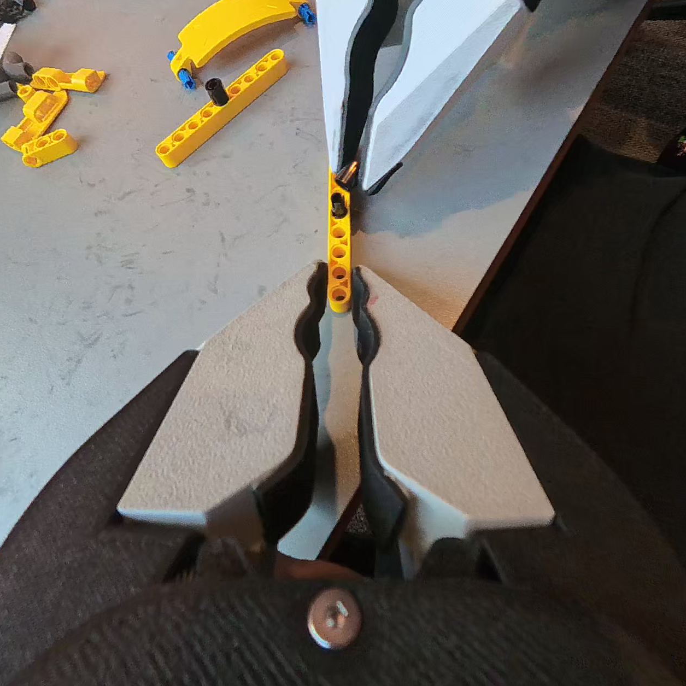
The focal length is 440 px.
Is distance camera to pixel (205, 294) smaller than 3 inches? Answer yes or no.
No.
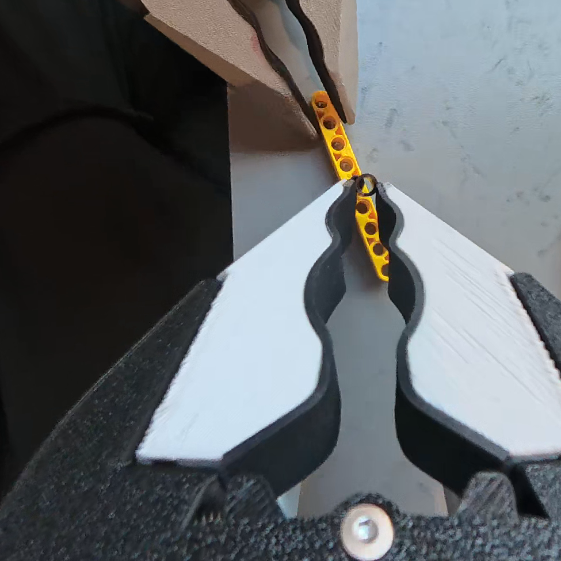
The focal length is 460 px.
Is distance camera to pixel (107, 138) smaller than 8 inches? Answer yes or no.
No.
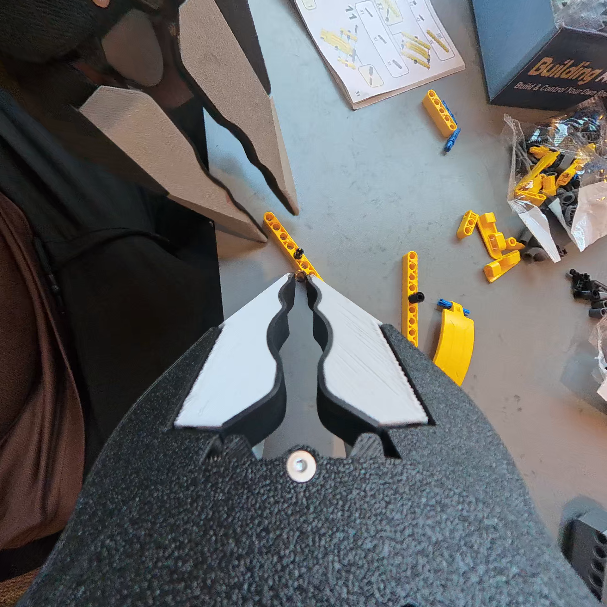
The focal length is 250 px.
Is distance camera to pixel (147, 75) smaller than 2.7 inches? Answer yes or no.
No.
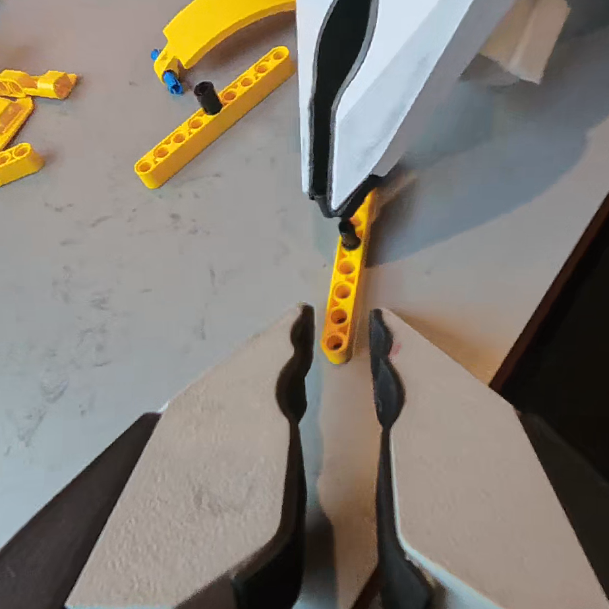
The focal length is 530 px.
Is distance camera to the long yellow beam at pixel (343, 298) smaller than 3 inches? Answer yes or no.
No.
